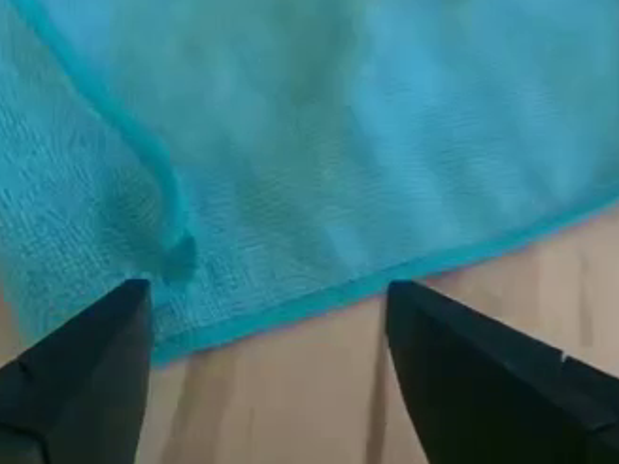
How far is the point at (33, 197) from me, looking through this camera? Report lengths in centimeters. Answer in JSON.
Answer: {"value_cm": 14.7}
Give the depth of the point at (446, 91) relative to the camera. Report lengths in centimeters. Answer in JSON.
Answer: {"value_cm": 20.1}
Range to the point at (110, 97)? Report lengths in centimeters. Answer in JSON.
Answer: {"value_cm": 16.7}
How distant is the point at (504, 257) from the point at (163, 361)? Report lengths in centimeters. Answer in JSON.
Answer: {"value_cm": 9.9}
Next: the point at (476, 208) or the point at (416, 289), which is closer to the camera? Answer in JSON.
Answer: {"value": "point at (416, 289)"}
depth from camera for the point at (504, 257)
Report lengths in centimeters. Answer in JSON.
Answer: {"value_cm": 18.0}
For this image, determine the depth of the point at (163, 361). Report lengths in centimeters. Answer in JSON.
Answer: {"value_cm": 13.9}
